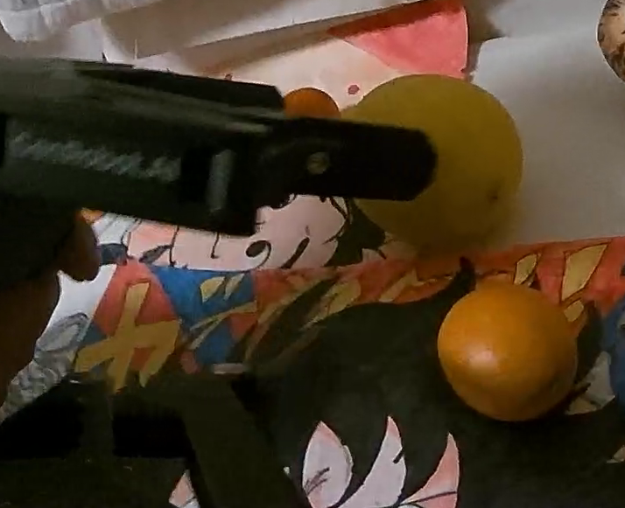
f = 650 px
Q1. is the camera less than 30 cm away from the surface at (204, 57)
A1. No.

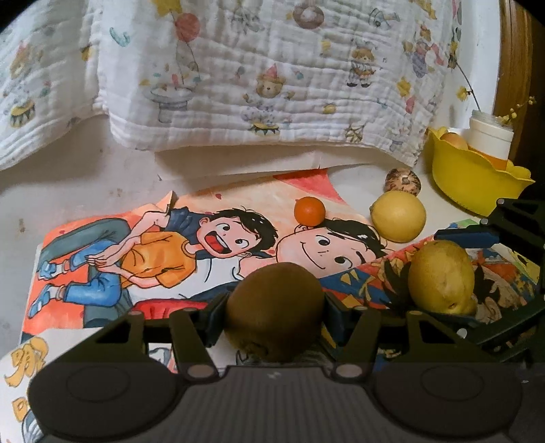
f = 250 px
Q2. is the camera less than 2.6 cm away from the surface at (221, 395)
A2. No.

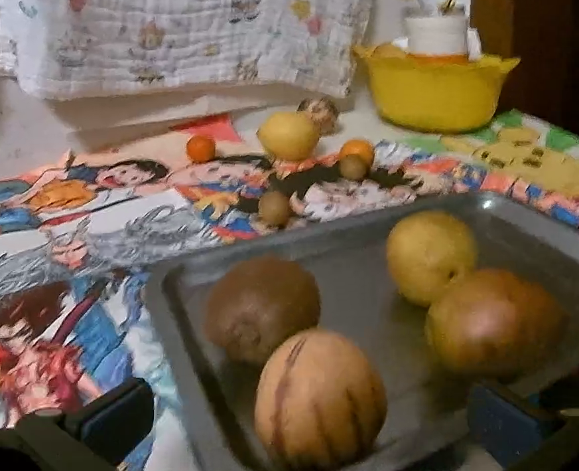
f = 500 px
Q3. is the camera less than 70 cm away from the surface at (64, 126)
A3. Yes.

